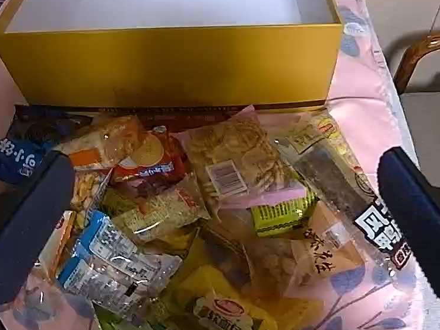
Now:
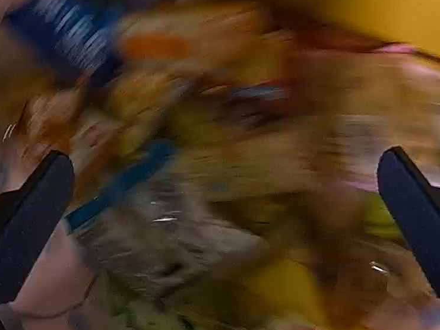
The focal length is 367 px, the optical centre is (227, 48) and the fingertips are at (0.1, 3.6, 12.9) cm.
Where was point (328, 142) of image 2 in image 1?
[206, 185]
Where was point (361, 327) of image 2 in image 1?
[283, 301]
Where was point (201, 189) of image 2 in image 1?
[132, 234]
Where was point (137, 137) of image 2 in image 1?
[86, 217]
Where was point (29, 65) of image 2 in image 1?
[4, 191]
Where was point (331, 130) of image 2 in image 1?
[205, 177]
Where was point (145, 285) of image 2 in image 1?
[120, 307]
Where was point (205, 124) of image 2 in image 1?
[126, 198]
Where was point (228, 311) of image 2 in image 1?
[173, 305]
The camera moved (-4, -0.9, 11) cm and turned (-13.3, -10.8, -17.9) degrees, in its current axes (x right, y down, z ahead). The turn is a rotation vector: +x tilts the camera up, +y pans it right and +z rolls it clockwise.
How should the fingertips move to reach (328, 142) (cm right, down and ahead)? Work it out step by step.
Same point in image 1: (206, 185)
Lens distortion: too large to triangulate
Estimated depth ≈ 17.8 cm
Right of the camera ≈ 5.1 cm
Down from the camera ≈ 4.8 cm
From the fingertips = (right, down, depth) - fingertips = (5.1, 4.8, 17.8) - (0.1, 3.6, 12.9) = (5.0, 1.2, 4.9) cm
Is that point where the fingertips would close? no
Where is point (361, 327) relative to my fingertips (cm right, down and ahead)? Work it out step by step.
Same point in image 1: (283, 301)
Lens distortion: too large to triangulate
Estimated depth ≈ 14.9 cm
Right of the camera ≈ 7.4 cm
Down from the camera ≈ 15.5 cm
From the fingertips = (right, down, depth) - fingertips = (7.4, 15.5, 14.9) - (0.1, 3.6, 12.9) = (7.3, 11.9, 2.0) cm
Is that point where the fingertips would close? no
